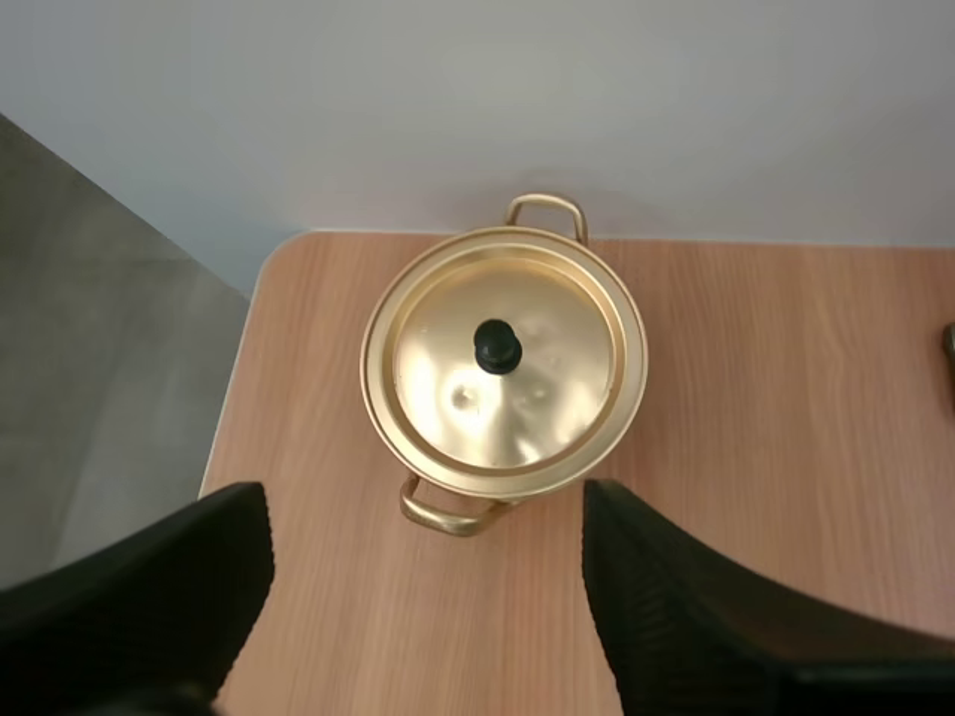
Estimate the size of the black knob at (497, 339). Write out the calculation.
Real span ≈ 3.2 cm
Edges: (497, 319), (497, 373)
Span in pixels = 373 − 319 = 54 px
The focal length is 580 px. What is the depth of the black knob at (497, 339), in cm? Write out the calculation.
Distance = focal length × real span ÷ span in pixels = 580 × 3.2 ÷ 54 = 34.4 cm
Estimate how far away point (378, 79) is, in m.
0.324
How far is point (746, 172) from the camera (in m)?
0.360
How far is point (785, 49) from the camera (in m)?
0.275
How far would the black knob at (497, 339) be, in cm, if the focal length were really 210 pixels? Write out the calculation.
Distance = focal length × real span ÷ span in pixels = 210 × 3.2 ÷ 54 = 12.4 cm
